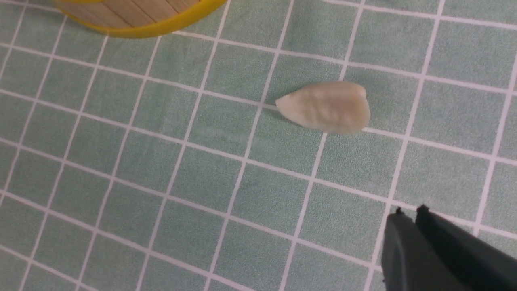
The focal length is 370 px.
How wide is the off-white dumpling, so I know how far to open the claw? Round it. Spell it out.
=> three centimetres
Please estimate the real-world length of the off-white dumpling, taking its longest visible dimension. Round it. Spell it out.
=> six centimetres
